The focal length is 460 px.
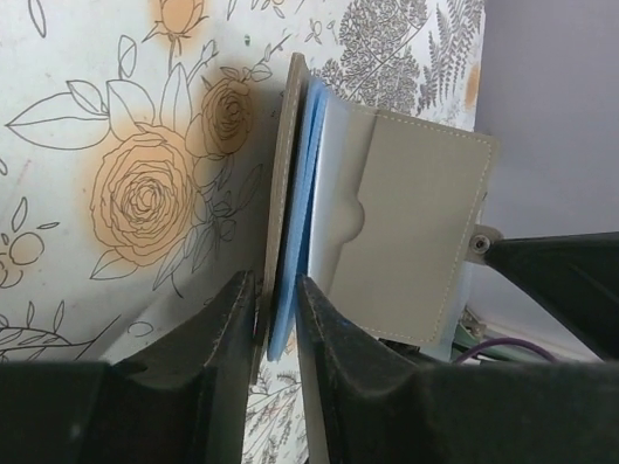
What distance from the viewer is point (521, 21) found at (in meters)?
0.434

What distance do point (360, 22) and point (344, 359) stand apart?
0.184 m

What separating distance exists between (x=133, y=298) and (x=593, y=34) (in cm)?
45.6

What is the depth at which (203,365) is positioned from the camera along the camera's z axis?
0.074 meters

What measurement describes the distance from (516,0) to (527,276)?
1.021 ft

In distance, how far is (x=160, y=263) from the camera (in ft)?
0.477

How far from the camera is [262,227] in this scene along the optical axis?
0.626 feet

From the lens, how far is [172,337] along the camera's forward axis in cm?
9.0

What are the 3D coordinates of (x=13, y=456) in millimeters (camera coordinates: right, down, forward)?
(-19, 15, 29)

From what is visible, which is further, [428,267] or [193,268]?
[428,267]

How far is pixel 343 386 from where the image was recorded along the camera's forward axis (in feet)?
0.201

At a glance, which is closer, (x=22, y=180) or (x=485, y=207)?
(x=22, y=180)

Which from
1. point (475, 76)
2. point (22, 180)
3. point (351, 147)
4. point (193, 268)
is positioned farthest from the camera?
point (475, 76)

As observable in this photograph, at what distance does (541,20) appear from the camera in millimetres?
426

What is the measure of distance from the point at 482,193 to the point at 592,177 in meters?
0.370

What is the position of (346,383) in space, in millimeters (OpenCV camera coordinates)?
(5, 20, 62)

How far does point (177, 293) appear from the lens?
156 mm

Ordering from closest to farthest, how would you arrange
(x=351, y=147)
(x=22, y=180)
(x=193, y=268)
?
(x=22, y=180)
(x=193, y=268)
(x=351, y=147)

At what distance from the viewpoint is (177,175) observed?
142 millimetres

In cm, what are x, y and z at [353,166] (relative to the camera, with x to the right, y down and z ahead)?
(2.0, -3.0, 21.0)

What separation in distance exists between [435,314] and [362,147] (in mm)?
87

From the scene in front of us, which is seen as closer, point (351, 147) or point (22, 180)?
point (22, 180)
